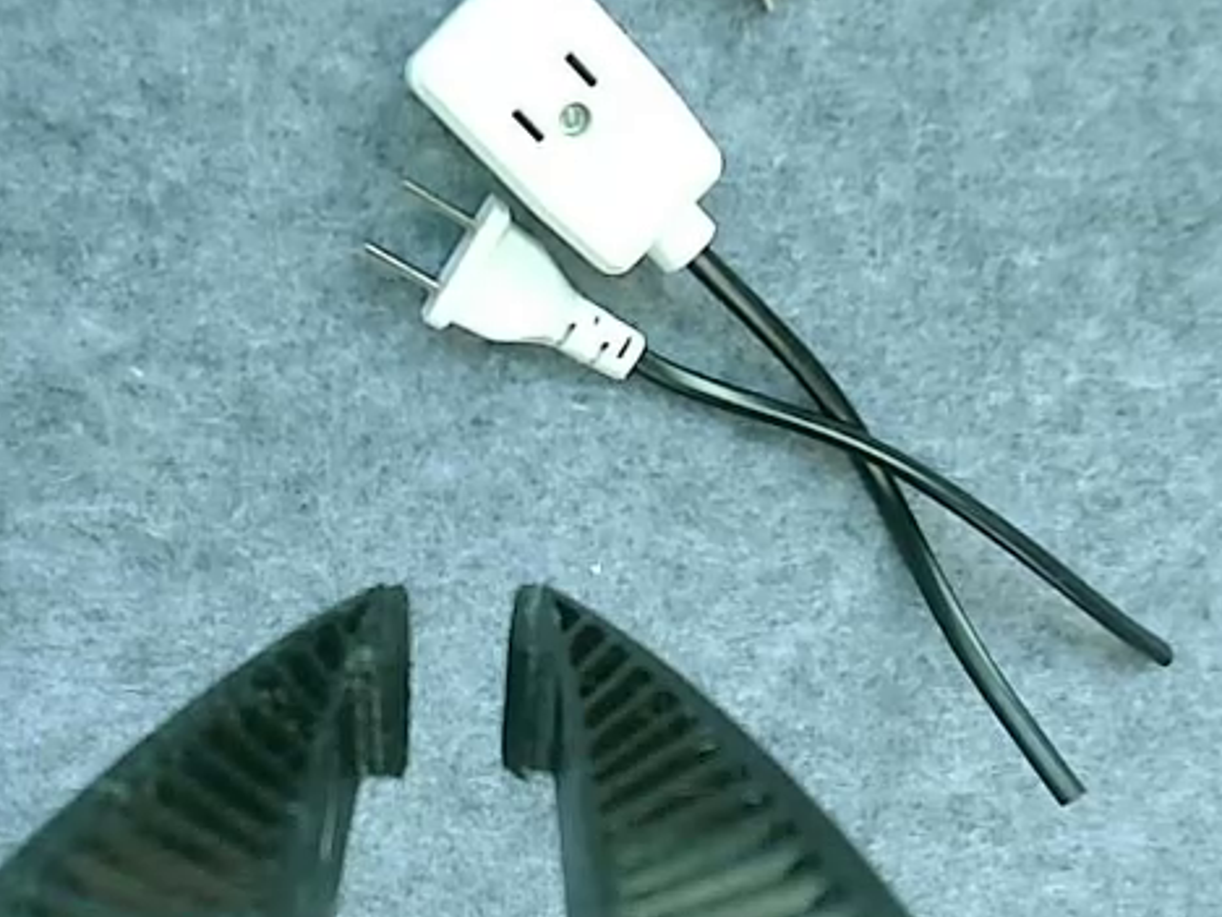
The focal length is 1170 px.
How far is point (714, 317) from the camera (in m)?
0.220
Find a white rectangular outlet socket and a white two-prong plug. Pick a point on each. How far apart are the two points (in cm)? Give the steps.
White rectangular outlet socket: pixel (531, 71), depth: about 18.6 cm
White two-prong plug: pixel (502, 291), depth: about 20.3 cm
Offset in the image plane: about 3.3 cm
Depth offset = 20.3 - 18.6 = 1.7 cm
Distance = sqrt(offset in the image plane^2 + depth offset^2) = sqrt(3.3^2 + 1.7^2) = 3.7 cm
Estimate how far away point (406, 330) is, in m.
0.215
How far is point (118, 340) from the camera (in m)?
0.211
